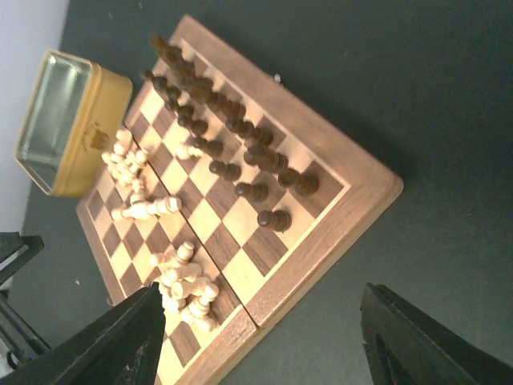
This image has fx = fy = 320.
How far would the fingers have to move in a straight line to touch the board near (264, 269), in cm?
14.0 centimetres
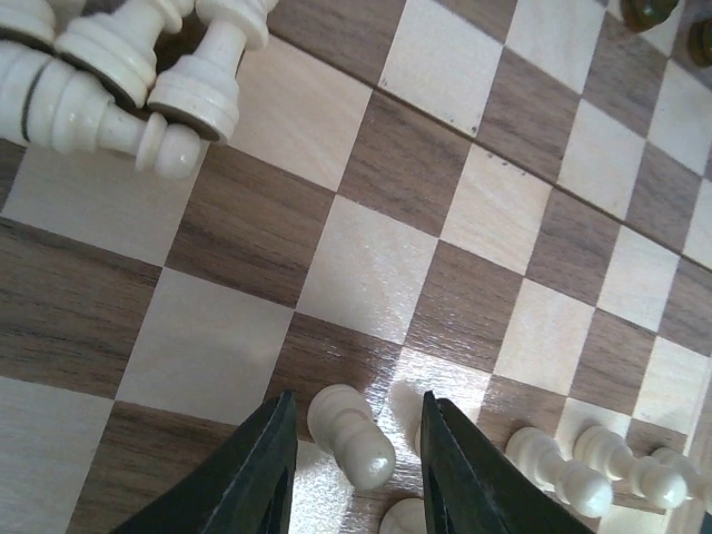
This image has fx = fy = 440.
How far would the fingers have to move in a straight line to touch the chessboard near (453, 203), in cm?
6.1 centimetres
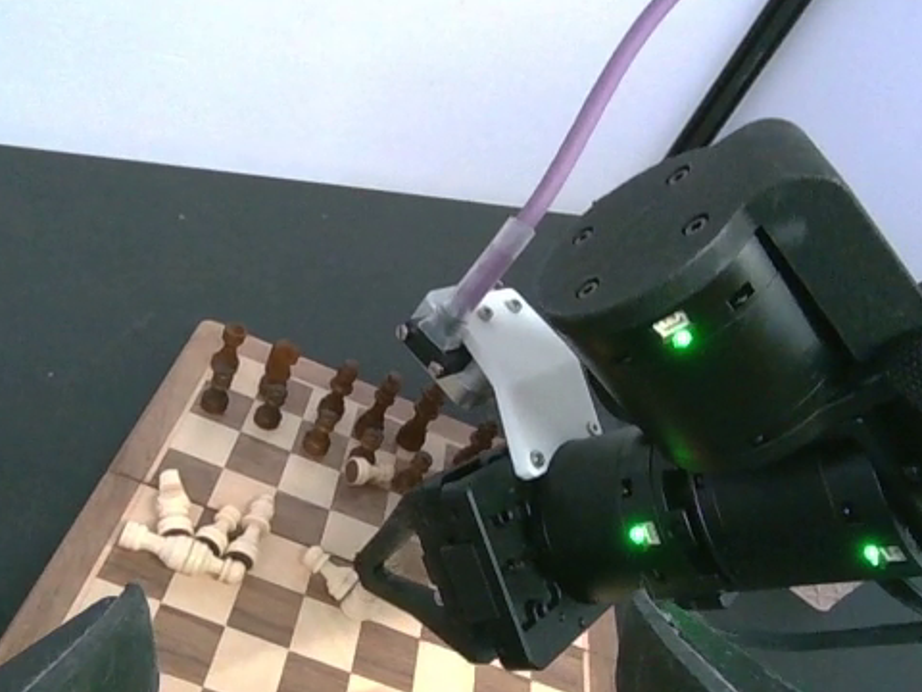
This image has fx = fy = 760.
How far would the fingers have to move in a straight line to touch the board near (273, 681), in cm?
25.8 centimetres
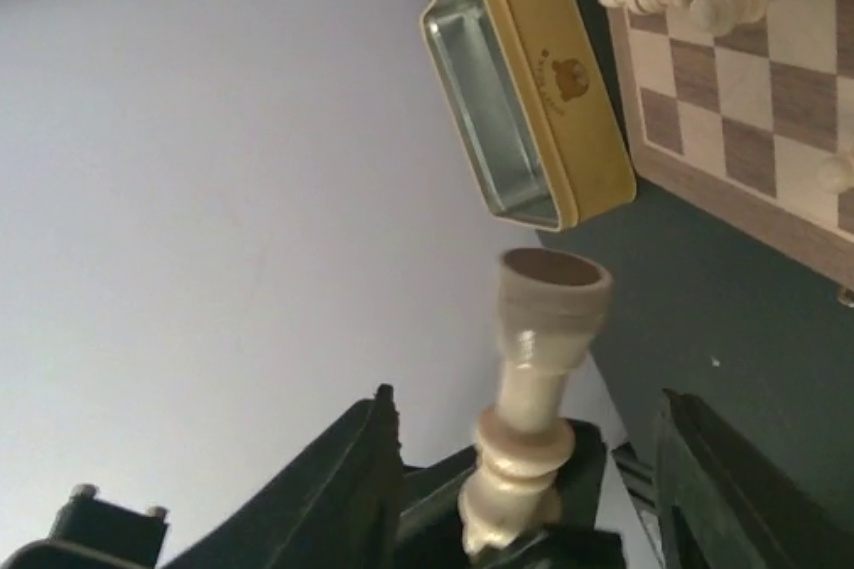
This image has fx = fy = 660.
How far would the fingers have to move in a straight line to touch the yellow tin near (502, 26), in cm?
33.3 centimetres
